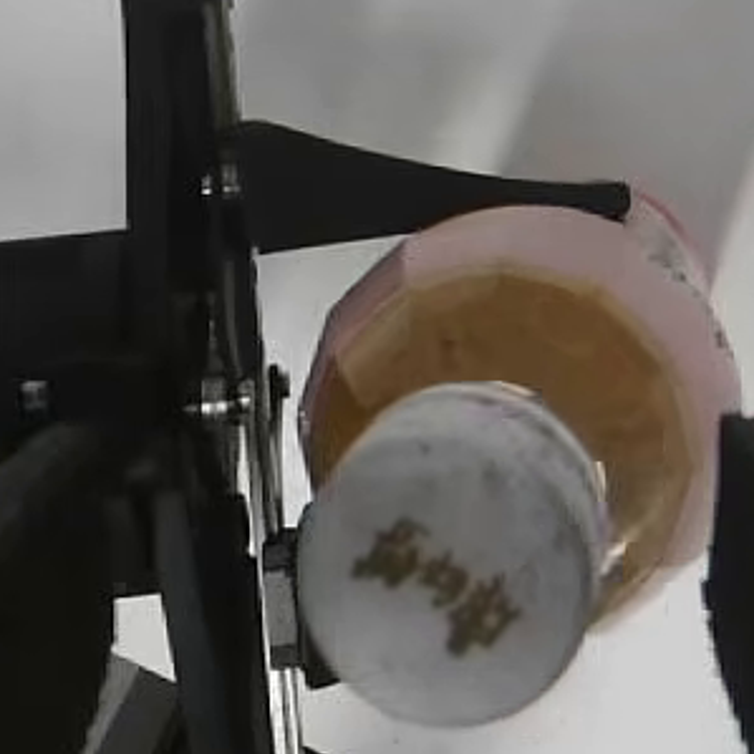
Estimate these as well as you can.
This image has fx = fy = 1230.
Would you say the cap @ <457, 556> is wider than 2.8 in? no
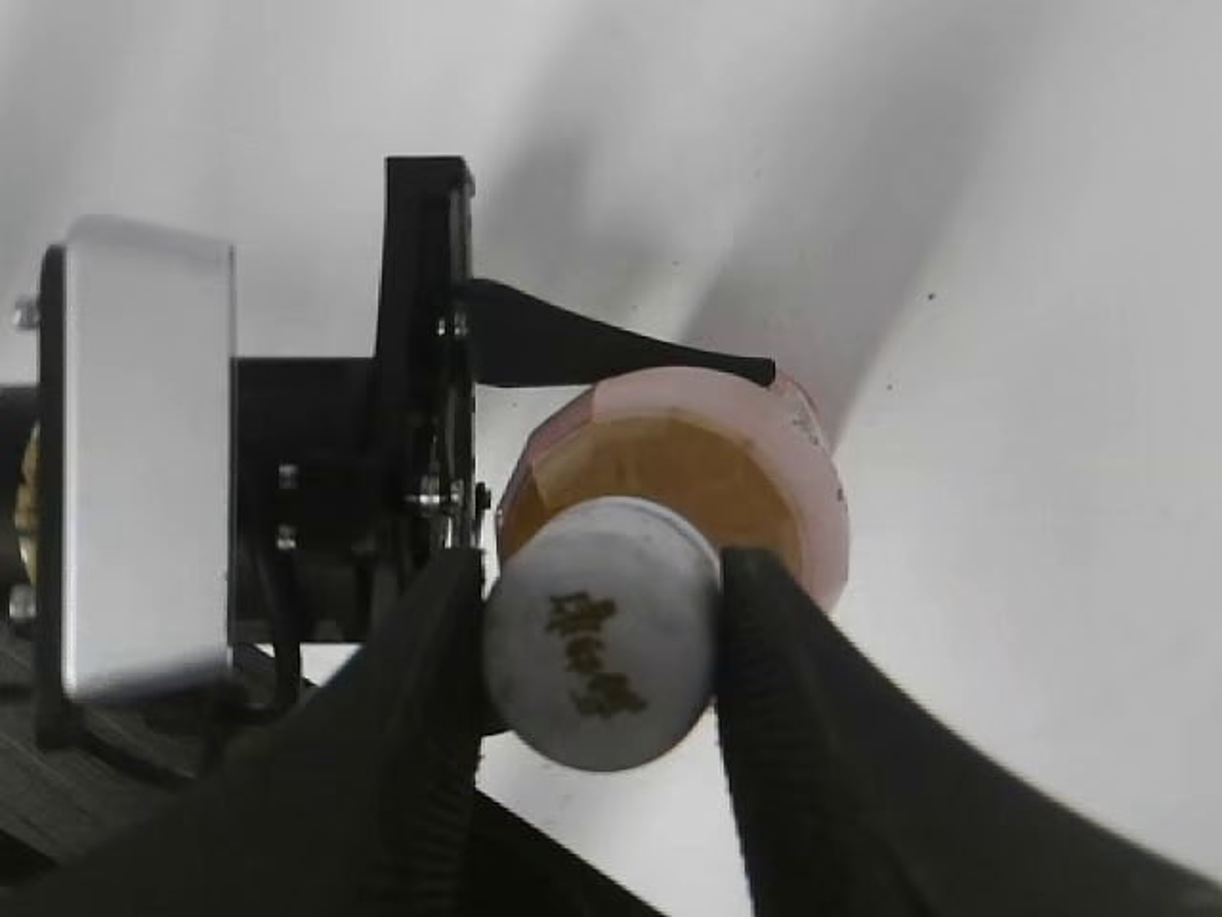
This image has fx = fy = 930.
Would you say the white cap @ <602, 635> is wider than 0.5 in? yes
